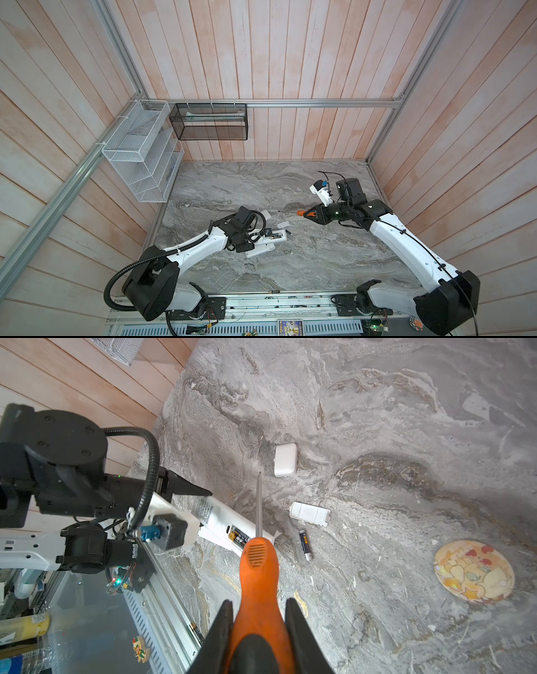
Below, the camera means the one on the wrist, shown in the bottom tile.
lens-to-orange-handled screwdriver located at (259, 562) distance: 4in
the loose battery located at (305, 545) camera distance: 11in
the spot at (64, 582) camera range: 26in
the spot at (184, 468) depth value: 19in
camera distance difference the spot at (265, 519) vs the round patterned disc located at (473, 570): 5in
